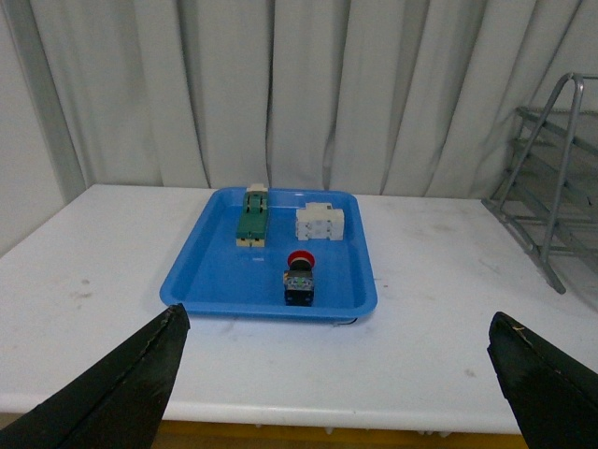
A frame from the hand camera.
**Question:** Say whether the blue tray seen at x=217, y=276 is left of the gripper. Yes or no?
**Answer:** yes

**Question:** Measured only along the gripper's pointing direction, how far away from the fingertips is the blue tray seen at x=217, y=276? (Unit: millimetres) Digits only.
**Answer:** 344

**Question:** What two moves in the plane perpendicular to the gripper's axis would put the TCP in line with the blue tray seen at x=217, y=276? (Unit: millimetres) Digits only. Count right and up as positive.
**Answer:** [-123, -249]

